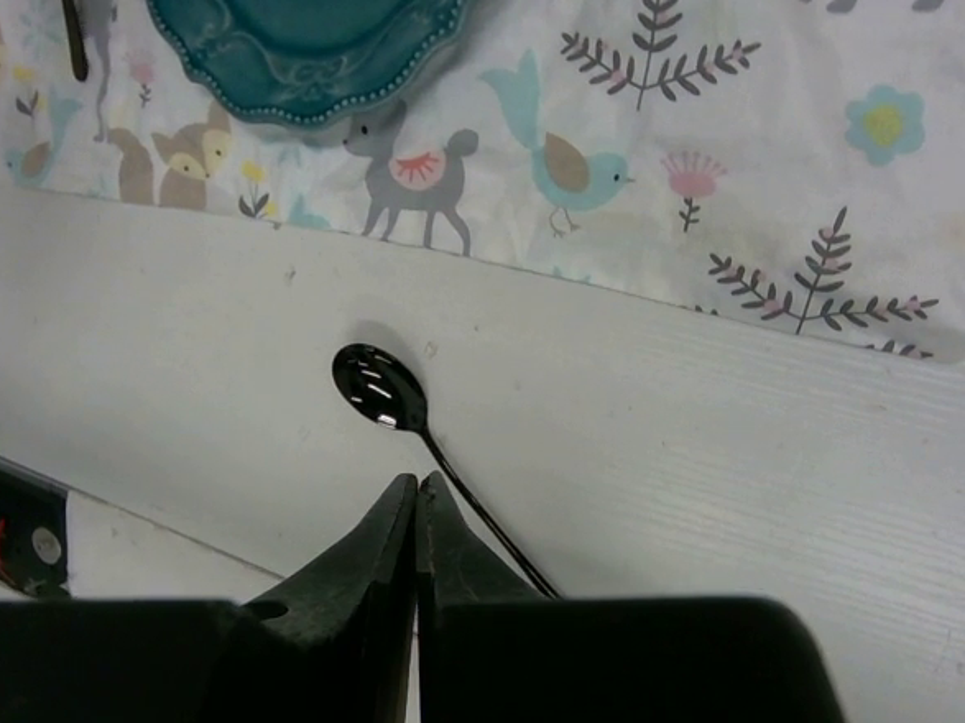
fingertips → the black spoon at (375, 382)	17.2 cm
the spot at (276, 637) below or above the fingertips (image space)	below
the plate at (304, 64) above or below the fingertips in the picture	above
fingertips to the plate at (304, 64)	24.1 cm
